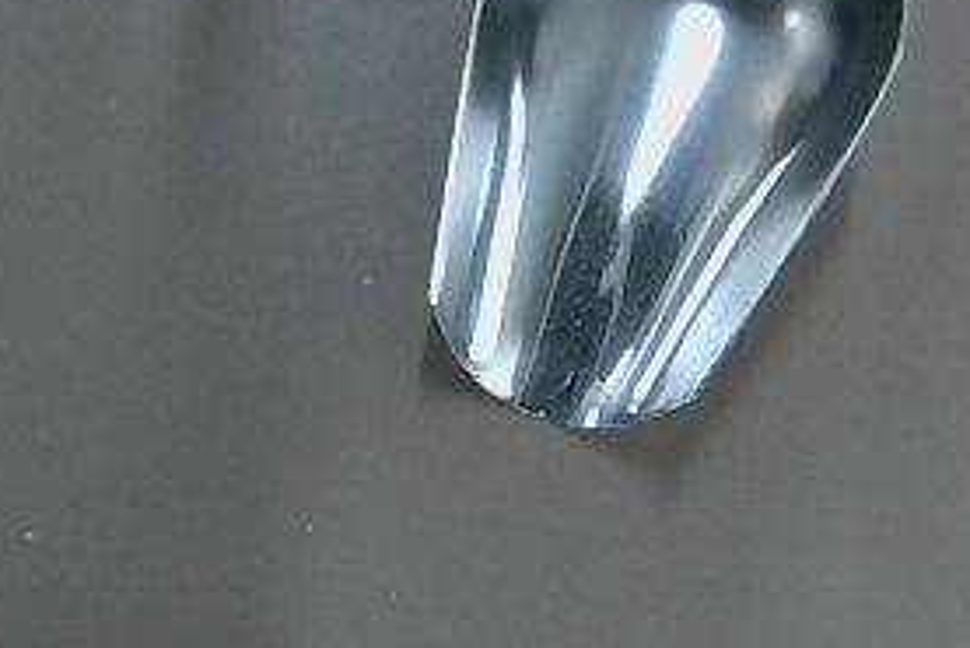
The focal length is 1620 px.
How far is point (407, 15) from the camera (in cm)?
41.3
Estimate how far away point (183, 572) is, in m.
0.397
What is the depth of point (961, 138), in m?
0.407
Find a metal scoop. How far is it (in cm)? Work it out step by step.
Pixel: (688, 19)
Endpoints: (481, 3), (887, 80)
Size in the image = √((887 − 481)² + (80 − 3)²) = 413 px
Actual size ≈ 9.5 cm
Depth = focal length × actual size ÷ size in the image = 1620 × 9.5 ÷ 413 = 37.3 cm
